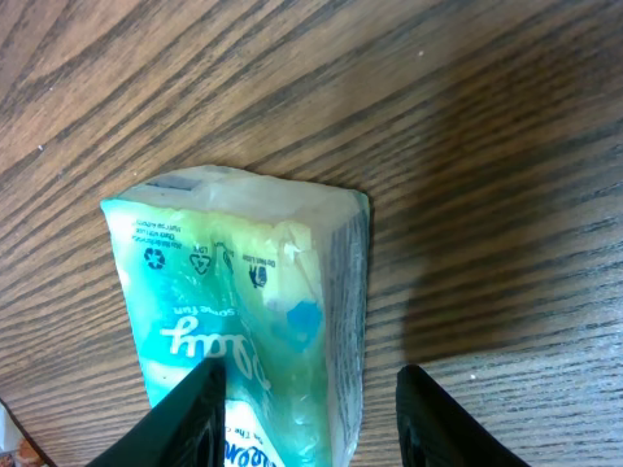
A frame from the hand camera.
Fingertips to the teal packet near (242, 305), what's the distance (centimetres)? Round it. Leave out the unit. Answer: 3
